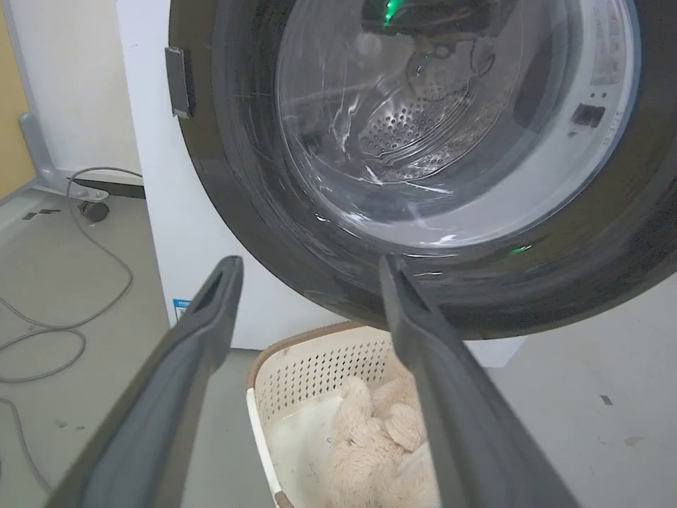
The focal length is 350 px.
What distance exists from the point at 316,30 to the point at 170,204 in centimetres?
27.1

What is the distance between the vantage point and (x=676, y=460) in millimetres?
609

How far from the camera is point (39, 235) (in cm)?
82.9

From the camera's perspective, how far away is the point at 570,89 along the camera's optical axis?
0.386 m

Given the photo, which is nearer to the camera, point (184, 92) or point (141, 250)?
point (184, 92)

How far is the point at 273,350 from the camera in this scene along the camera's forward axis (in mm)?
479

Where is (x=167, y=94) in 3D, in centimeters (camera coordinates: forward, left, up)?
(34.9, 18.2, 16.9)

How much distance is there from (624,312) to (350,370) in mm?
792

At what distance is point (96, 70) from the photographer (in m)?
0.799

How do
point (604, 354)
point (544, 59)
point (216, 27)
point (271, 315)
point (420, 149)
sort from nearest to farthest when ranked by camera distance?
point (216, 27)
point (544, 59)
point (420, 149)
point (271, 315)
point (604, 354)

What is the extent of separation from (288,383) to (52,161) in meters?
0.979

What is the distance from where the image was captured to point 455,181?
1.542 ft

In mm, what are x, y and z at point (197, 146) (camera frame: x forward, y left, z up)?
(355, 151, 114)

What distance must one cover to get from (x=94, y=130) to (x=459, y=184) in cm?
96.6

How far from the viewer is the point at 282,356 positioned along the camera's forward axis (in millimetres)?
495

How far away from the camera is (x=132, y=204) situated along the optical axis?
39.22 inches

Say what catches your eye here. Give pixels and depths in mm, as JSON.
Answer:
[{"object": "steel drum", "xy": [413, 127], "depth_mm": 442}]

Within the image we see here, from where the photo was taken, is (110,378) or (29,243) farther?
(29,243)
